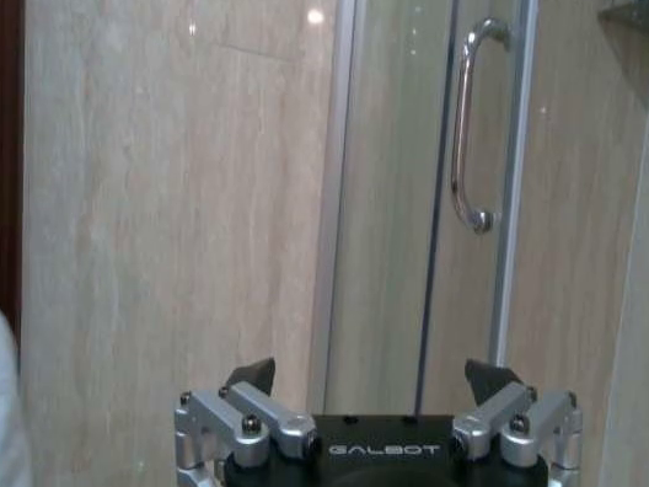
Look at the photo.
which of pixel 520,312 and pixel 16,27 does the camera see from farther away
Answer: That's pixel 520,312.
Please report the distance between the lens and pixel 556,11.
Answer: The camera is 0.868 m from pixel 556,11.
What's the z-distance of pixel 622,250 from the camera?
Answer: It's about 0.971 m away.
Which object lies further away from the lens, pixel 620,261 or pixel 364,405?
Answer: Pixel 620,261, it's more distant.
